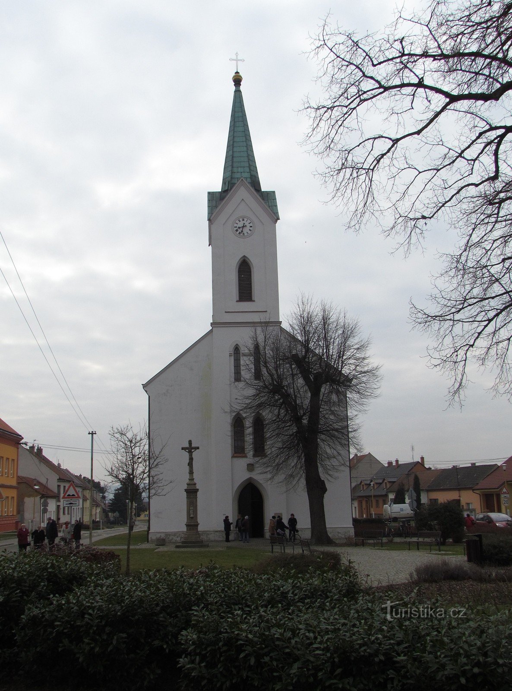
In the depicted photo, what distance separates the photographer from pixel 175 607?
26.4 ft

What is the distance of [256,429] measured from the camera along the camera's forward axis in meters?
33.6

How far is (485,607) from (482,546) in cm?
1056

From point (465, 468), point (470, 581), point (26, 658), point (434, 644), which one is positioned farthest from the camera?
point (465, 468)

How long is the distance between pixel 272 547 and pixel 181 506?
9796 mm

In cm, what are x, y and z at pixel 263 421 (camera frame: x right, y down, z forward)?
(36, 381, 3303)

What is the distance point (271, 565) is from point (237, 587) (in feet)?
18.4

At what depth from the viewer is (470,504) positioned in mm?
65812

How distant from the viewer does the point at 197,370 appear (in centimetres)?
3491

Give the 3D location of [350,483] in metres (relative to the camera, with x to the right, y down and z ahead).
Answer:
(4.69, 6.86, 32.84)

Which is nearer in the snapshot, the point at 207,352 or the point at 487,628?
the point at 487,628

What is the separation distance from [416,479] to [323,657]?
67.2 metres

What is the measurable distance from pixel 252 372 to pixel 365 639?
26735 millimetres

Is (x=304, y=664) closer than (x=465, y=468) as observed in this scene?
Yes

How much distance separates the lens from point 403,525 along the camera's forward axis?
34844mm

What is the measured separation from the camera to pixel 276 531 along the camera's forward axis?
29422 millimetres

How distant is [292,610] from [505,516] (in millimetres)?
41036

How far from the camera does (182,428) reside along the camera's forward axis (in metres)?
34.0

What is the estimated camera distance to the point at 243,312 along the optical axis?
3553 centimetres

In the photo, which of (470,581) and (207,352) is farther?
(207,352)

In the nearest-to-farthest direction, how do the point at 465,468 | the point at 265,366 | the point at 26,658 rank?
the point at 26,658 < the point at 265,366 < the point at 465,468

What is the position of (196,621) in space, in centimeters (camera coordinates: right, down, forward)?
(-66, 306, 733)

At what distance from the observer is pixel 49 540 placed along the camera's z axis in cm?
2595
